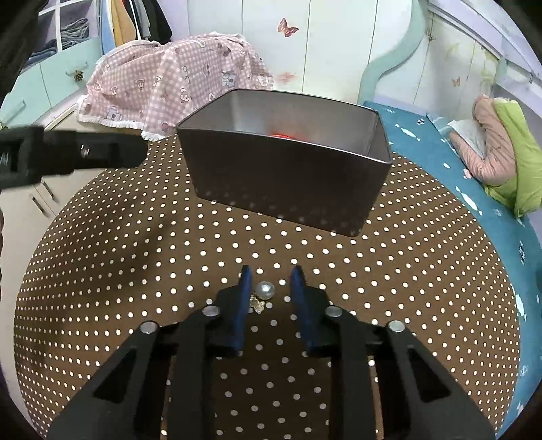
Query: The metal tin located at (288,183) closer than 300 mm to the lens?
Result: yep
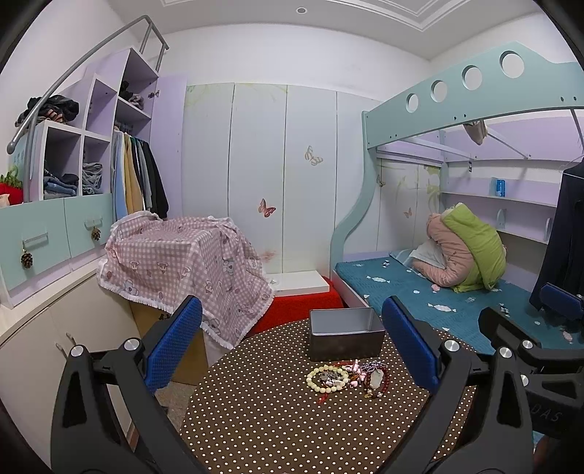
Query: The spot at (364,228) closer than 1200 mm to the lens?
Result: nope
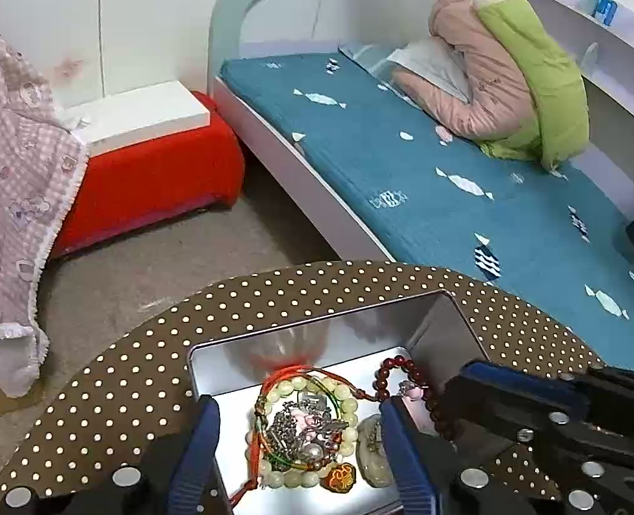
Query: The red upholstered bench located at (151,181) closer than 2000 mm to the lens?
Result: yep
